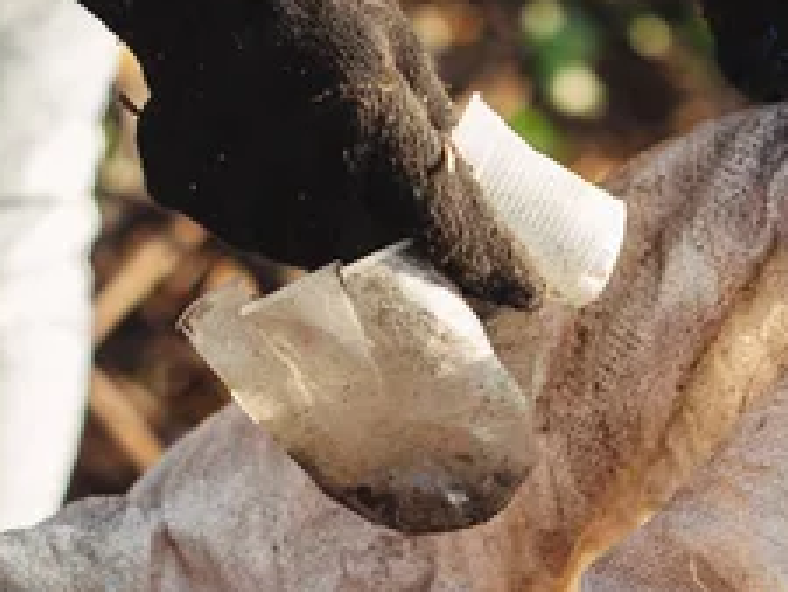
The 3D distance between pixel (x=246, y=8) and the dirty plastic cup located at (x=411, y=352) comes to 12.1 centimeters.
The 3D distance between the black knitted glove located at (x=281, y=78) and pixel (x=92, y=562) comes to 22.4 centimeters.
The 3D distance between pixel (x=642, y=292) and pixel (x=667, y=436) comes to 5.7 centimeters.
The camera's distance to the black knitted glove located at (x=281, y=78) comes out to 90.6 centimeters.
For pixel (x=667, y=436) versus pixel (x=246, y=8), the deeper object is pixel (x=667, y=436).
